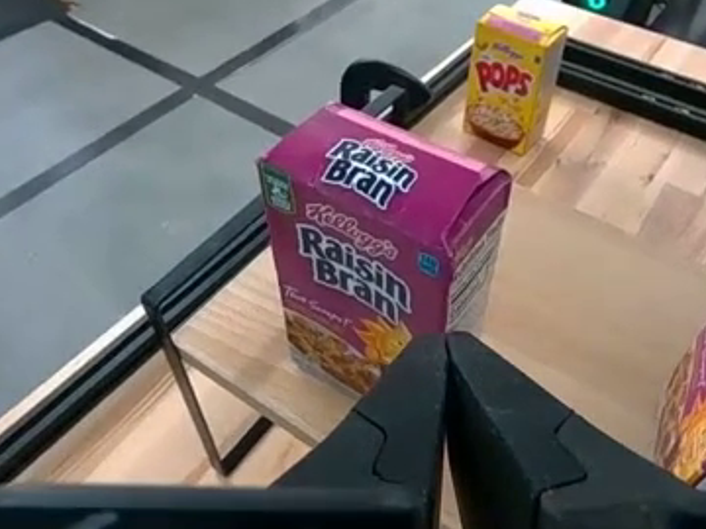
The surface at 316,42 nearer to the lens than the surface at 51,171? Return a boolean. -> False
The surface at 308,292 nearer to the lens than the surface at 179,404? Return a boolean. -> True
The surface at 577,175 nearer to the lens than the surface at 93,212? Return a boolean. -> True
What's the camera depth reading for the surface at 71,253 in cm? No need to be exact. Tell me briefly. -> Maybe 176 cm.
